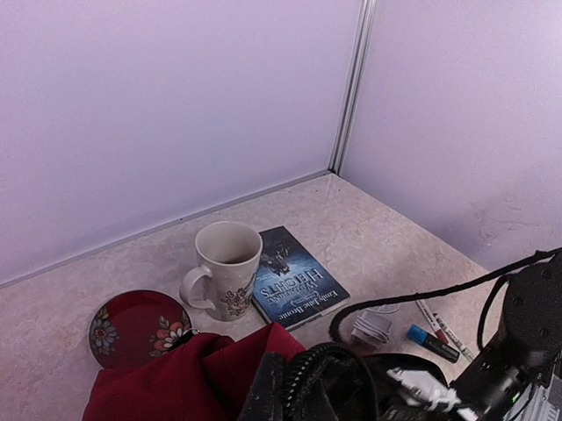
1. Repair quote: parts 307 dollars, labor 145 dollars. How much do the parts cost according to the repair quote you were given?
The parts cost 307 dollars.
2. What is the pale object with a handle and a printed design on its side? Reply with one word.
Mug
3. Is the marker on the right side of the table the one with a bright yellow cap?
No, the marker's cap is blue, not yellow.
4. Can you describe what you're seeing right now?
I see a pale tabletop against white panels, holding a mug, a book, a red floral dish, some red cloth and a few pens, with black gripper parts and cables in the foreground.
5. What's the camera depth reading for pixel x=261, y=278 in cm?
52.6 cm.
